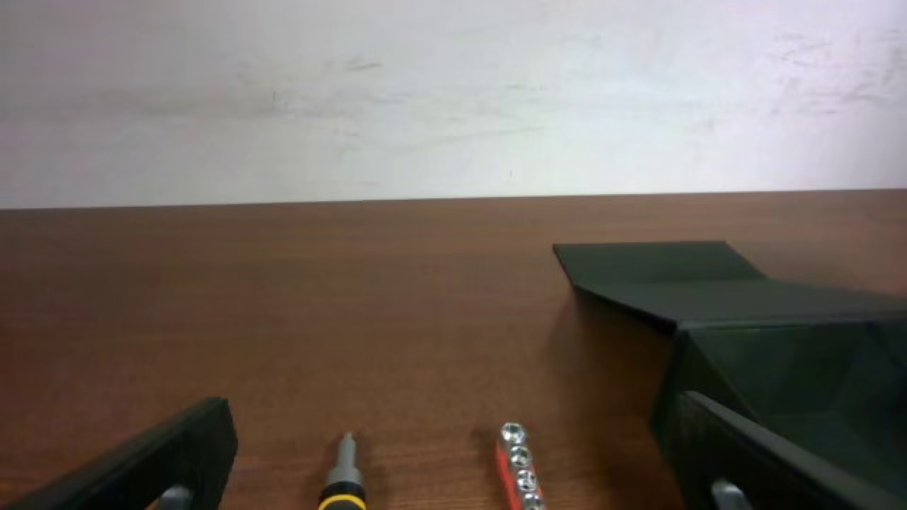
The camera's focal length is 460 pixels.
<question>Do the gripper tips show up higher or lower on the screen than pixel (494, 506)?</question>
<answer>higher</answer>
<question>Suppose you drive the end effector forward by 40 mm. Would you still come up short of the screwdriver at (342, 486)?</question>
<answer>yes</answer>
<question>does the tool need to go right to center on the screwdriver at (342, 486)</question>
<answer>no</answer>
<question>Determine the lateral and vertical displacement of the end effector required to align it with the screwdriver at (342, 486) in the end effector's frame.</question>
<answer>left 59 mm / down 143 mm</answer>
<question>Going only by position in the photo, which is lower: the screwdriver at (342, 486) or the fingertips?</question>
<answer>the screwdriver at (342, 486)</answer>
